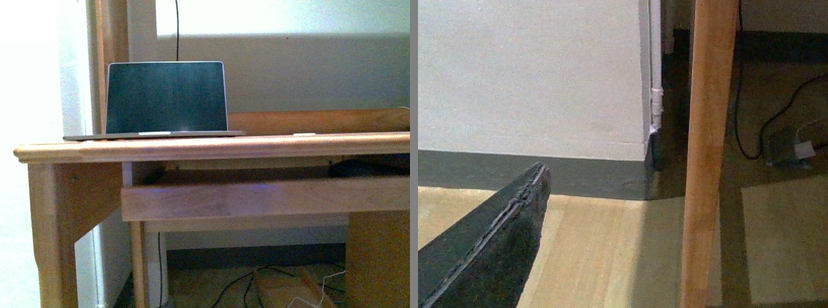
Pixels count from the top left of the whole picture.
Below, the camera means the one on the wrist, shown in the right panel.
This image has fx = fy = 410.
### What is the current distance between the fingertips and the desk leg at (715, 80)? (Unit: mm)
301mm from the fingertips.

